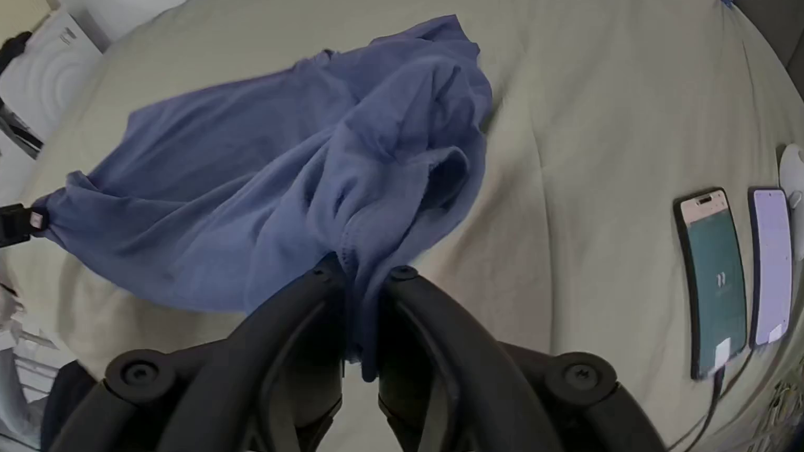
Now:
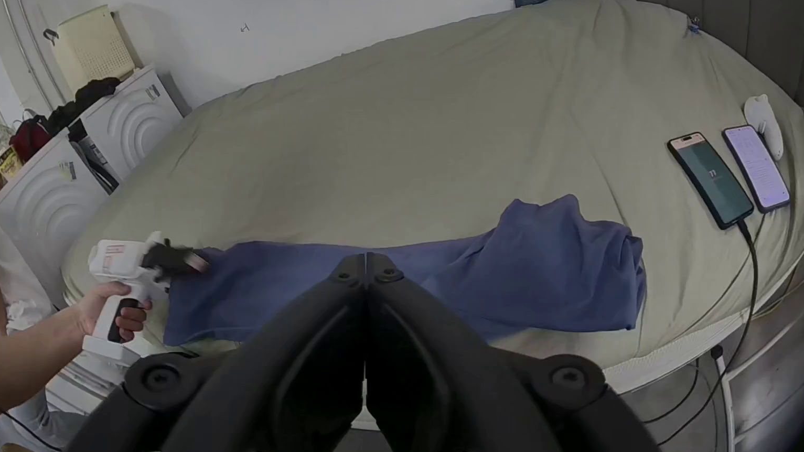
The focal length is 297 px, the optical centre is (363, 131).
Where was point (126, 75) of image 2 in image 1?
[39, 24]
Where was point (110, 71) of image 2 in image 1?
[26, 24]
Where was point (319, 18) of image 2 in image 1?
out of view
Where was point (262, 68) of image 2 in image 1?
out of view
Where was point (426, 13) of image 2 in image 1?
out of view
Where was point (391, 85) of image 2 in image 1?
[281, 18]
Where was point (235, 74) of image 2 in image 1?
[148, 0]
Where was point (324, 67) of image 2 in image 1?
out of view
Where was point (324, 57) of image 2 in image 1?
out of view
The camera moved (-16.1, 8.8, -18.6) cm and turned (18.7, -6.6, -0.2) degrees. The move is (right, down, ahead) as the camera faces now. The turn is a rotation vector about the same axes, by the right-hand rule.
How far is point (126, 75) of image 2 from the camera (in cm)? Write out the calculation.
Match in image 1: (39, 24)
Lens distortion: too large to triangulate
Estimated depth ≈ 135.8 cm
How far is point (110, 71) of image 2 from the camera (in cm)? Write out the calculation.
Match in image 1: (26, 24)
Lens distortion: too large to triangulate
Estimated depth ≈ 125.8 cm
